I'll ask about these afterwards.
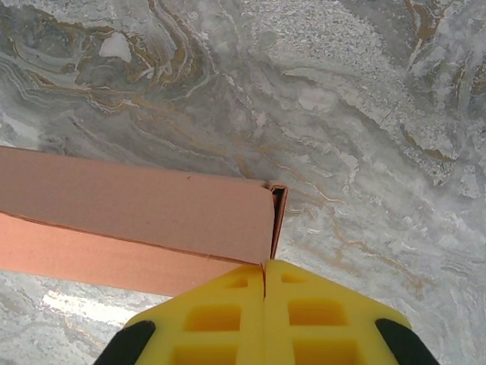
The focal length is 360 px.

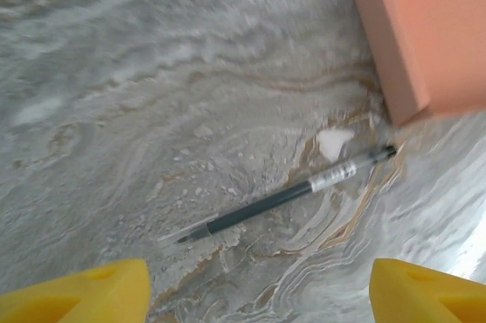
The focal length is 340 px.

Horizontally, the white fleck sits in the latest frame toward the right.
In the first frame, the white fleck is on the left.
